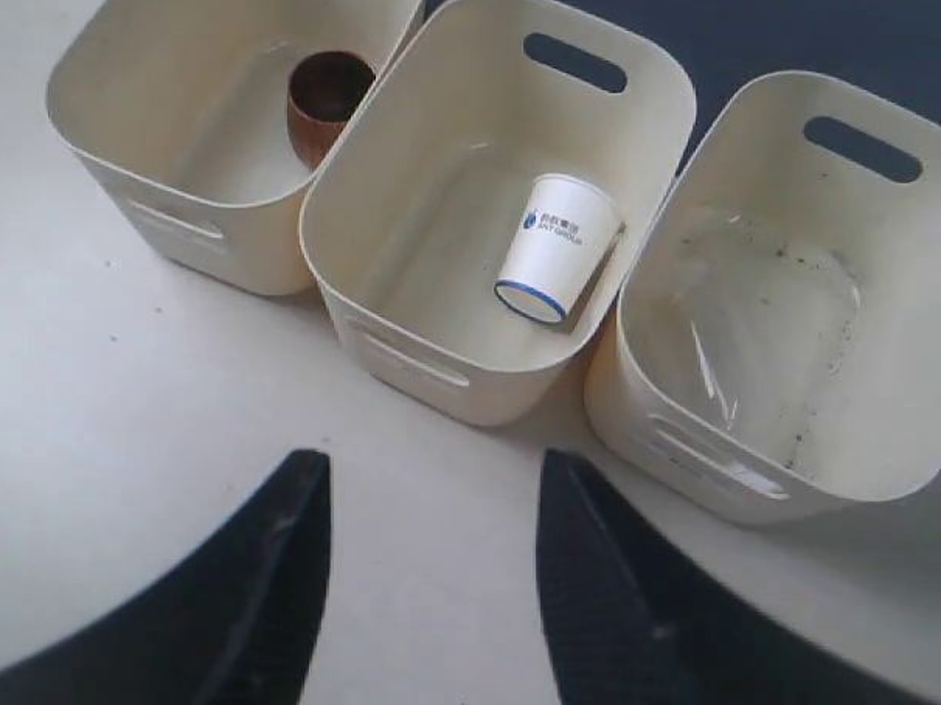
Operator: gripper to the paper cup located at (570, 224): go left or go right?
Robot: right
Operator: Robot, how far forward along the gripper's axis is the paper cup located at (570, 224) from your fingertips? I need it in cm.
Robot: 39.1 centimeters
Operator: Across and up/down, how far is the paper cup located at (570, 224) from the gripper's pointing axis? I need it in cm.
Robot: 9.0 centimeters right / 5.9 centimeters down
